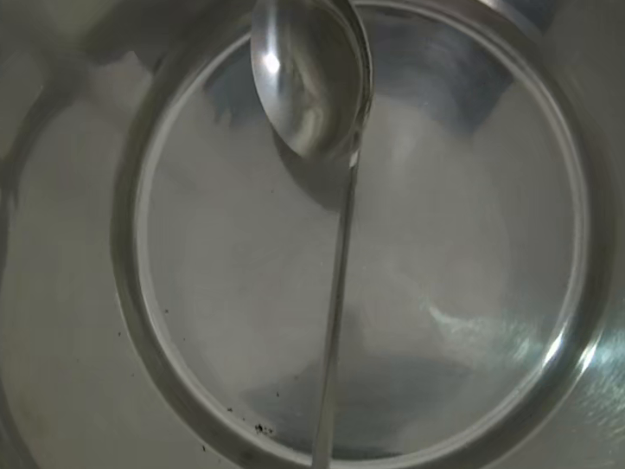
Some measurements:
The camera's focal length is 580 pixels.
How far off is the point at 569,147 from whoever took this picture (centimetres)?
30.8

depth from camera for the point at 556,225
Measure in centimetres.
30.6

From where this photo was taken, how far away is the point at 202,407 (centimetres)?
30.3

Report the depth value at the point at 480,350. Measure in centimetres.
30.1

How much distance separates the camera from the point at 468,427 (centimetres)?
29.4

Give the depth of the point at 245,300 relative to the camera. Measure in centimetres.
31.3

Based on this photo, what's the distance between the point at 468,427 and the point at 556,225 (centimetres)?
10.7

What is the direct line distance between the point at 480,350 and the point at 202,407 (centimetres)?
15.0

